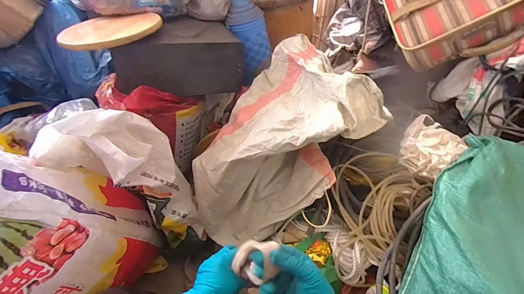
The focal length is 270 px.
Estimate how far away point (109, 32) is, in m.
0.782
